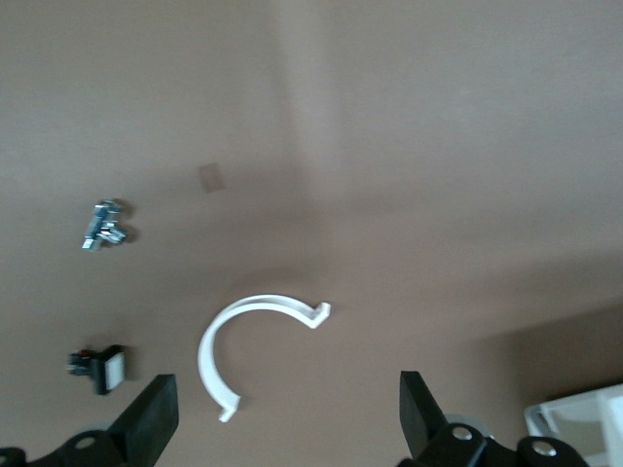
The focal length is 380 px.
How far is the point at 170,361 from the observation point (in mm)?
470

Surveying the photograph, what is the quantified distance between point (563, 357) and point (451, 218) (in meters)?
0.228

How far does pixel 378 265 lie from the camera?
0.428m

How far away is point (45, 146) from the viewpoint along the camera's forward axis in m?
0.402

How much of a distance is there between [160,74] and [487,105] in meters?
0.333

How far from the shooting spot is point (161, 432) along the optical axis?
0.441 ft

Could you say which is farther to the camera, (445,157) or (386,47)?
(445,157)

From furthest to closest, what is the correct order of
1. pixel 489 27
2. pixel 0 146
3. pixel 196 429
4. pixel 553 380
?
pixel 196 429, pixel 553 380, pixel 0 146, pixel 489 27

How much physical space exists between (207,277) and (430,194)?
10.55 inches

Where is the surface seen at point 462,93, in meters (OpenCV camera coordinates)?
(0.149, -0.145, 0.377)

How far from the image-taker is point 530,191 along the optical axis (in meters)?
0.401

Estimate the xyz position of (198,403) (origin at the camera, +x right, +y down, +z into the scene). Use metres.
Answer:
(-0.151, 0.214, 0.485)

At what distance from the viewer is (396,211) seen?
1.349 feet

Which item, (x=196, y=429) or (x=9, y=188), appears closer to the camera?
(x=9, y=188)

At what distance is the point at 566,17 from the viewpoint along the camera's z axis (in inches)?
14.04

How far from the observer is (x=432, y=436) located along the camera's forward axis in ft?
0.363

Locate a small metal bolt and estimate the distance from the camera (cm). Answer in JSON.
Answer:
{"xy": [103, 224], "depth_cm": 41.1}

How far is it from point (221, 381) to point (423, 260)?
0.291 metres

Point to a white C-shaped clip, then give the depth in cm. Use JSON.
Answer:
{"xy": [207, 352], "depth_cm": 45.6}
